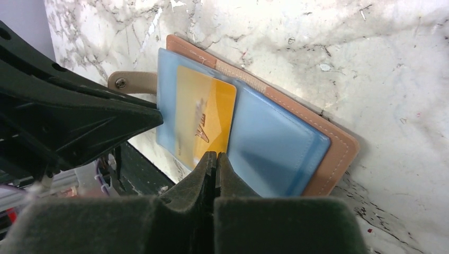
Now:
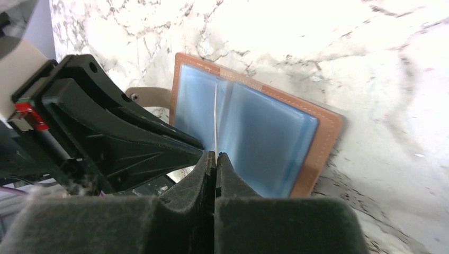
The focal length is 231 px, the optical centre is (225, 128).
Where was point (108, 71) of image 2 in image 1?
[101, 63]
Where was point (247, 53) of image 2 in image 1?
[241, 38]
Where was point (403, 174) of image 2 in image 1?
[439, 189]
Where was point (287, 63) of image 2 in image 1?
[290, 48]
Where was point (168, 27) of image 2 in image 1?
[156, 11]
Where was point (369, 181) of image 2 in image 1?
[391, 194]
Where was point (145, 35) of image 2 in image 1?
[133, 22]
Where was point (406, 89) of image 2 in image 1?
[447, 79]
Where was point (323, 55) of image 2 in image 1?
[333, 37]
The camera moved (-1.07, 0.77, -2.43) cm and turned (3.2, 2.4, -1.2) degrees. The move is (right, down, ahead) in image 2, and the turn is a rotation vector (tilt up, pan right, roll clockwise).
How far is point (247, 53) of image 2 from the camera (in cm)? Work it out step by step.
Match in image 1: (241, 38)
Lens distortion: small
Without the rotation = (241, 38) rotated by (-3.2, -2.4, 1.2) degrees = (233, 53)
Parallax in x = 233 - 247 = -14 px
Pixels from centre = 233 - 225 = 8 px
Depth = (focal length * move right - pixels from centre * move ahead) / parallax = (231 * (-1.07) - 8 * (-2.43)) / (-14) = (-247.17 - (-19.44)) / (-14) = -227.73 / (-14) = 16.3 cm
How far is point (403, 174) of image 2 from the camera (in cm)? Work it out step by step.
Match in image 1: (439, 189)
Lens distortion: small
Without the rotation = (439, 189) rotated by (-3.2, -2.4, 1.2) degrees = (424, 205)
Parallax in y = 205 - 174 = 31 px
Pixels from centre = 205 - 128 = 77 px
Depth = (focal length * move down - pixels from centre * move ahead) / parallax = (231 * 0.77 - 77 * (-2.43)) / 31 = (177.87 - (-187.11)) / 31 = 364.98 / 31 = 11.8 cm
